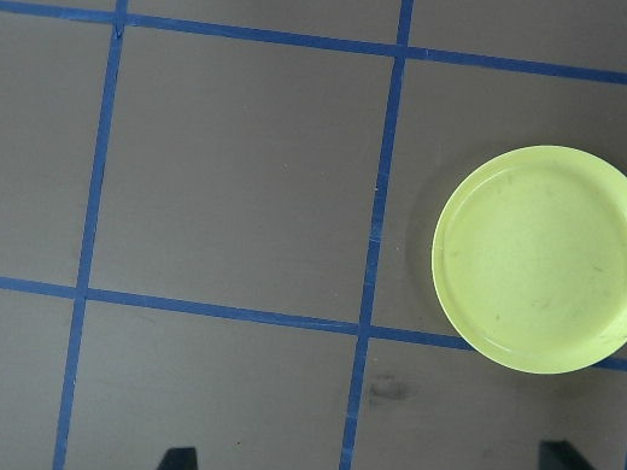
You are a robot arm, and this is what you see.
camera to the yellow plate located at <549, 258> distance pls It's roughly 46.1 cm from the lens.
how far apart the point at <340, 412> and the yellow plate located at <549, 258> Around 21.8 cm.
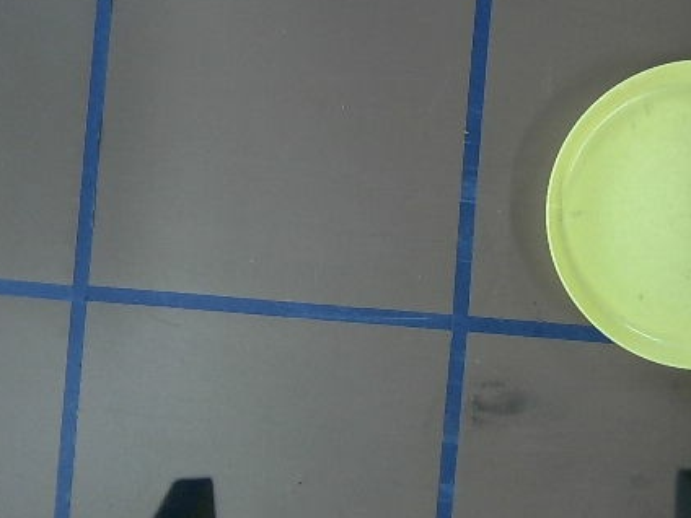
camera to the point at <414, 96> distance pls It's roughly 46.6 cm from the lens.
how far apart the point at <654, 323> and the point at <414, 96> Around 20.3 cm.
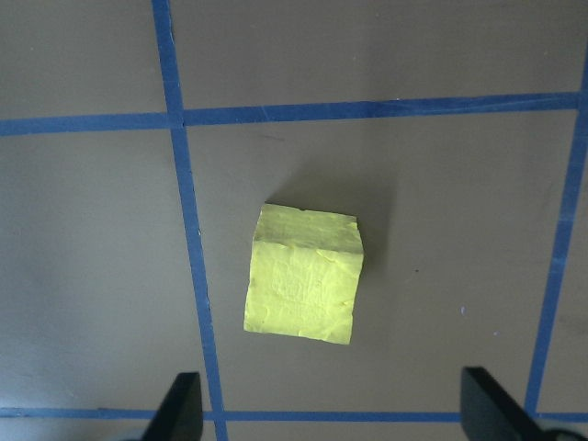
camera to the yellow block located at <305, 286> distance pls It's roughly 23.4 cm from the lens.
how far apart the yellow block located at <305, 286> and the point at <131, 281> Around 14.4 cm.
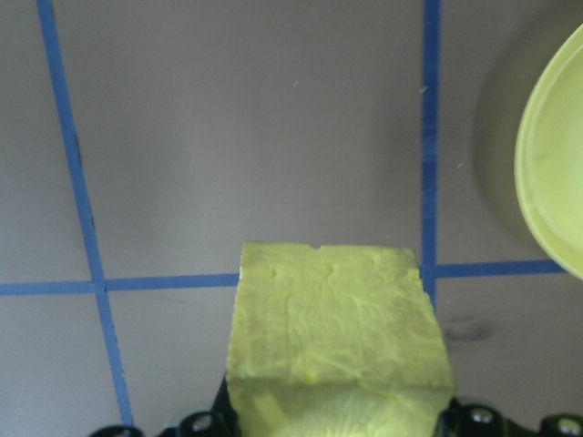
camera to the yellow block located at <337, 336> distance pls It's roughly 12.0 cm from the lens.
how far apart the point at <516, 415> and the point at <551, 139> Around 20.6 cm.
